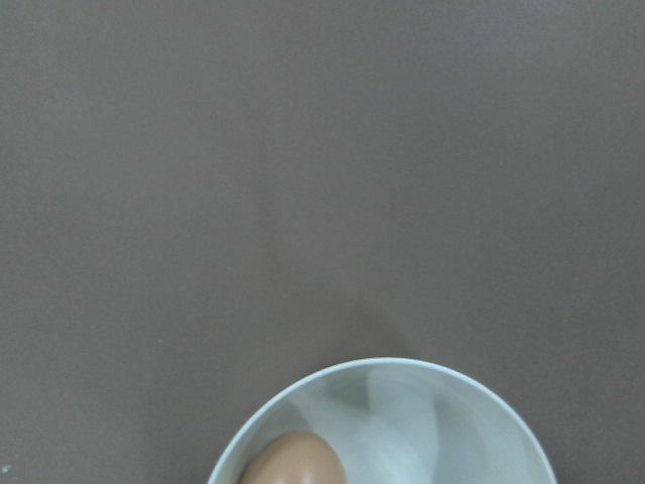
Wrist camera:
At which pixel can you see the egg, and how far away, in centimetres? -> (294,461), 17.2 centimetres
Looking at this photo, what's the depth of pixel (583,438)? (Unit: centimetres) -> 20.3
